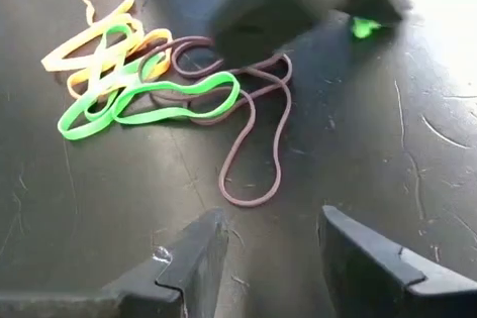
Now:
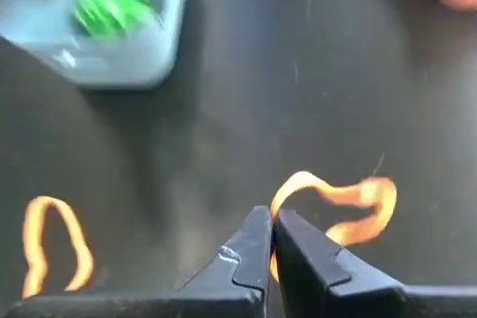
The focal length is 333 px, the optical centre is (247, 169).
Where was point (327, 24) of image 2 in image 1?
out of view
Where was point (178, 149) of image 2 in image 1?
out of view
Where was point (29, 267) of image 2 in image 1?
[84, 12]
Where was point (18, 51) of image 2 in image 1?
out of view
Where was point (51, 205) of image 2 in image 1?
out of view
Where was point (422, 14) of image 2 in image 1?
out of view
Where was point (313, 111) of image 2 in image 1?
out of view
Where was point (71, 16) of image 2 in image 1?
out of view
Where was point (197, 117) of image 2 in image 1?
out of view
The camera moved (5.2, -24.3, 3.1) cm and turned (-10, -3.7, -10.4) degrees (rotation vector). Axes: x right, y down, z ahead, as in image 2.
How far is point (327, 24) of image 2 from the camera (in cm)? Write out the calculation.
Same point in image 1: out of view, so can't triangulate
Depth ≈ 24.2 cm
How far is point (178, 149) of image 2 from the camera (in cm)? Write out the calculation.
Same point in image 1: out of view, so can't triangulate
Depth ≈ 21.9 cm
